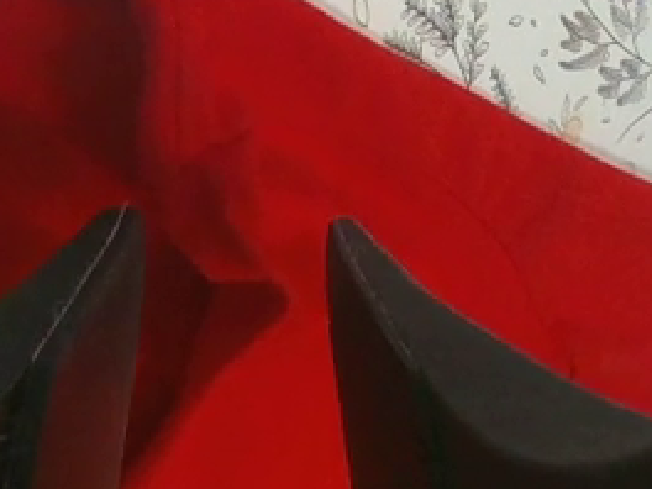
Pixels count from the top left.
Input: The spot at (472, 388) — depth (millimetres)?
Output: 85 millimetres
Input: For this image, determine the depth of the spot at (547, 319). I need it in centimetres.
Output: 31.5 centimetres
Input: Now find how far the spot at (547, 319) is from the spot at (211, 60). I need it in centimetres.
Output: 17.9 centimetres
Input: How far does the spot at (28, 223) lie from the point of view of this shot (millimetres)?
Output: 153 millimetres
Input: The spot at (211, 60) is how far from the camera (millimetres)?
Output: 169 millimetres
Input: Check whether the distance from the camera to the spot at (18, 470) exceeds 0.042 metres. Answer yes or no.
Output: yes
